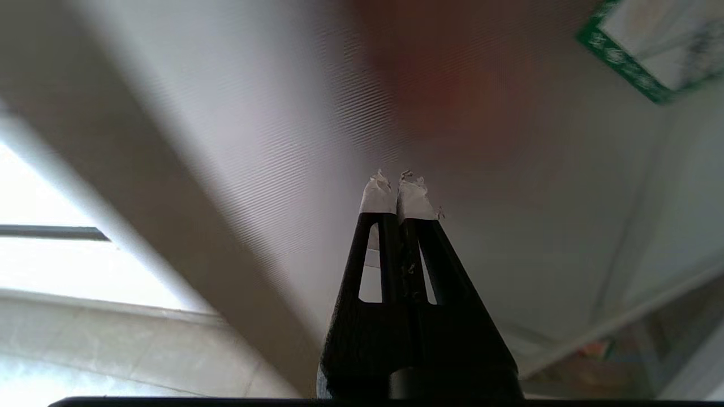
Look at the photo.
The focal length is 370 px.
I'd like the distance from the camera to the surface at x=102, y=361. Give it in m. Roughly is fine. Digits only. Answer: 1.72
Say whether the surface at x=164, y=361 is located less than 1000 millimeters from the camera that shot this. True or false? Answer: False.
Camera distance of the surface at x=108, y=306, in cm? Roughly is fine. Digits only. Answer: 188
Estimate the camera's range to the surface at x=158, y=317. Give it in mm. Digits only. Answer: 1781
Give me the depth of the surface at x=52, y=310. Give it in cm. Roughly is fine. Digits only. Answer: 203
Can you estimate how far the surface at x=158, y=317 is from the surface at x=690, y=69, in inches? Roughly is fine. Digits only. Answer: 82
